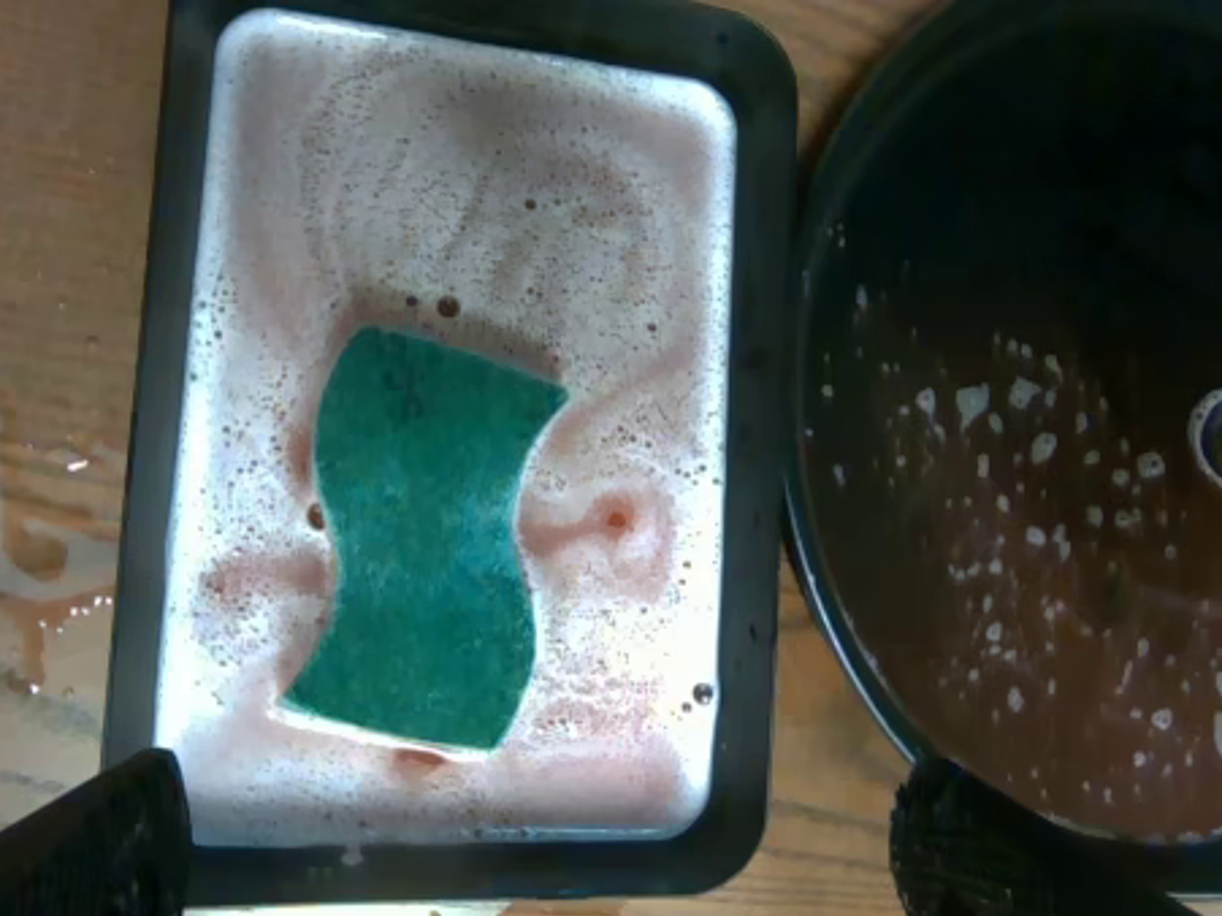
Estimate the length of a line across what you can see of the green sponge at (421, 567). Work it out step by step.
Physical span ≈ 12.2 cm
Edge pixels: (402, 736), (447, 348)
Span in the image = √((447 − 402)² + (736 − 348)²) = 391 px
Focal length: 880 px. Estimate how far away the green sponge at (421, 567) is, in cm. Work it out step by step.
Distance from the camera = focal length × physical span ÷ span in the image = 880 × 12.2 ÷ 391 = 27.5 cm
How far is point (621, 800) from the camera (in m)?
0.286
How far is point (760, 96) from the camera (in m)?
0.301
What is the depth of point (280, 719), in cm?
26.7
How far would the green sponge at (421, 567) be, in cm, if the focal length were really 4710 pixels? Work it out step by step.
Distance from the camera = focal length × physical span ÷ span in the image = 4710 × 12.2 ÷ 391 = 147.0 cm
